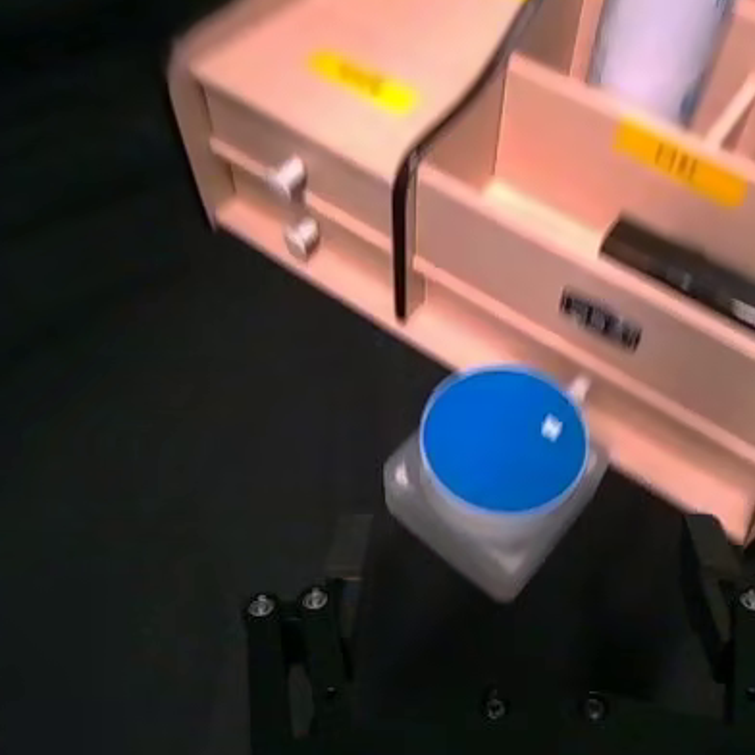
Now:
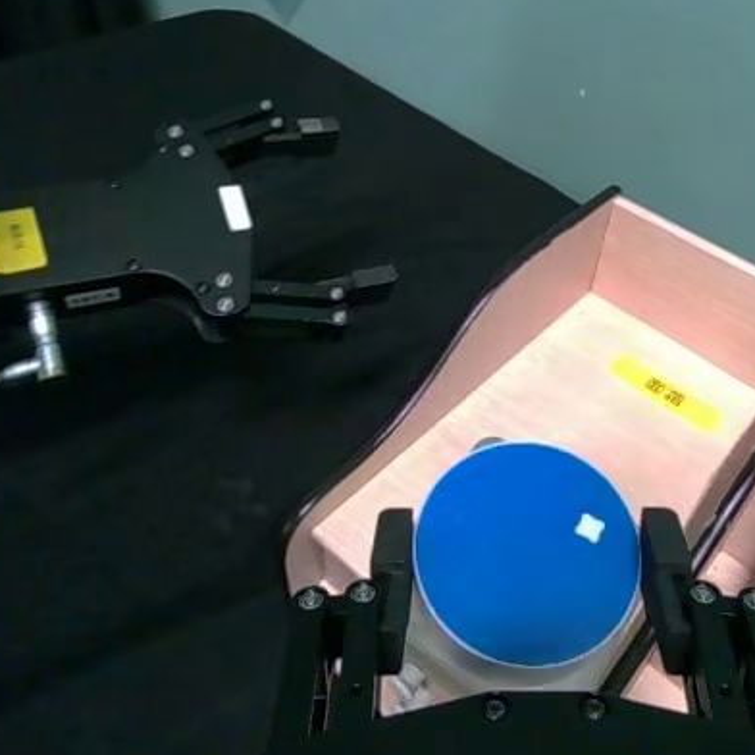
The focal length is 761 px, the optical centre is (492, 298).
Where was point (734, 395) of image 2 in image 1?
out of view
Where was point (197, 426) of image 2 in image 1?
[99, 84]
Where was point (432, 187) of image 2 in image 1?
out of view
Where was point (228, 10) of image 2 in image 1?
out of view
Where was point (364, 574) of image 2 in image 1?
[241, 92]
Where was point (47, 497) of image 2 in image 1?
out of view
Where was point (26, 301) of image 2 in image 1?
out of view
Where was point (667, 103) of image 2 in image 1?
out of view
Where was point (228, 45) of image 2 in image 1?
out of view
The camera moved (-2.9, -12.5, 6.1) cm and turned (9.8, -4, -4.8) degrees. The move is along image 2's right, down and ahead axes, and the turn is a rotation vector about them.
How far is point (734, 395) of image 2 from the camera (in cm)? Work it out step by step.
In image 1: out of view, so can't triangulate
Depth ~ 32.0 cm
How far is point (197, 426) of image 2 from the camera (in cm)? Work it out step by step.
In image 1: (99, 84)
Lens distortion: small
Without the rotation = (99, 84) rotated by (-9.8, 4, 4.8) degrees = (189, 196)
Shift in y = 196 - 426 = -230 px
Pixels from centre = 196 - 298 = -102 px
Depth = (focal length * move down - pixels from centre * move ahead) / shift = (761 * (-12.5) - (-102) * 6.1) / (-230) = (-9512.5 - (-622.2)) / (-230) = -8890.3 / (-230) = 38.7 cm
